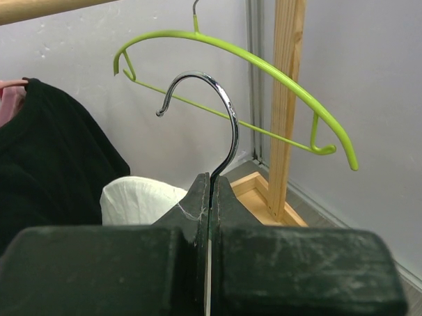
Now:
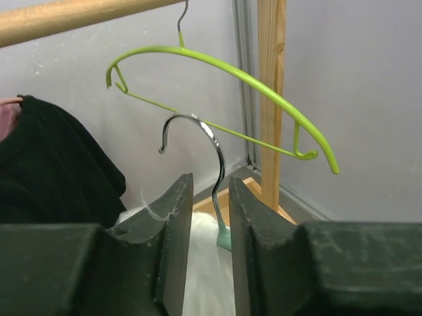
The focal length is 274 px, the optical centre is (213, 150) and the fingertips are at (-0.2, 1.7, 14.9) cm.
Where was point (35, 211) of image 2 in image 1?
[38, 198]
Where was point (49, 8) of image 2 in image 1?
out of view
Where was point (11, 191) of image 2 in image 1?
[14, 176]
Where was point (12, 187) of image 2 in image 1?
[16, 172]
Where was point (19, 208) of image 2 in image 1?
[23, 194]
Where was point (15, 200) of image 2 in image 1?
[18, 186]
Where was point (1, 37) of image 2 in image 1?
[8, 12]
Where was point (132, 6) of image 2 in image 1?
out of view
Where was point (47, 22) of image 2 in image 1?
out of view
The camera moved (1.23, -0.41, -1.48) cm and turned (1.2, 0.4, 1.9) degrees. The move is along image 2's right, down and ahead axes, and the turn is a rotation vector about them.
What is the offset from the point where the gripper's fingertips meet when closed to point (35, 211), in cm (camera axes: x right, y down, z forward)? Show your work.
Same point in image 1: (38, 198)
Lens distortion: small
With the camera's turn undone = (38, 198) rotated by (-1.2, -0.4, -1.9) degrees = (36, 210)
Shift in x = 36 - 35 = 1 px, too small to triangulate
Estimated depth ≈ 29.6 cm
Right of the camera ≈ -19.6 cm
Down from the camera ≈ 6.8 cm
From the fingertips = (right, down, depth) - fingertips = (-19.6, 6.8, 29.6) - (-0.2, 1.7, 14.9) = (-19.4, 5.1, 14.7) cm
Would closing now pinch that exact spot? no
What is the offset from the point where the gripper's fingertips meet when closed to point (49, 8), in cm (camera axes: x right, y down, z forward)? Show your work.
Same point in image 1: out of view, so can't triangulate
Estimated depth ≈ 25.5 cm
Right of the camera ≈ -15.6 cm
Down from the camera ≈ -13.4 cm
From the fingertips = (right, down, depth) - fingertips = (-15.6, -13.4, 25.5) - (-0.2, 1.7, 14.9) = (-15.4, -15.1, 10.6) cm
Would closing now pinch that exact spot? no
